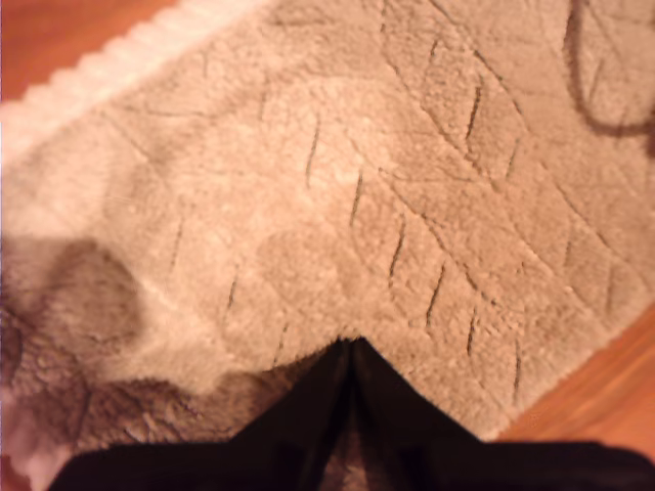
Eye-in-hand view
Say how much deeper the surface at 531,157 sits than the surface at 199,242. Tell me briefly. 2.5 cm farther.
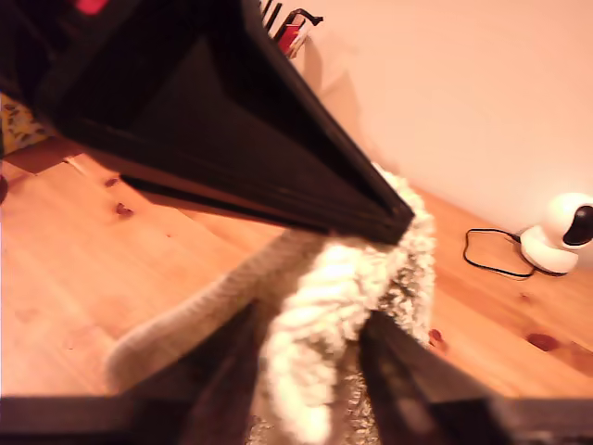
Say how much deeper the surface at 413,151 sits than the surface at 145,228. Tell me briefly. 20.8 cm farther.
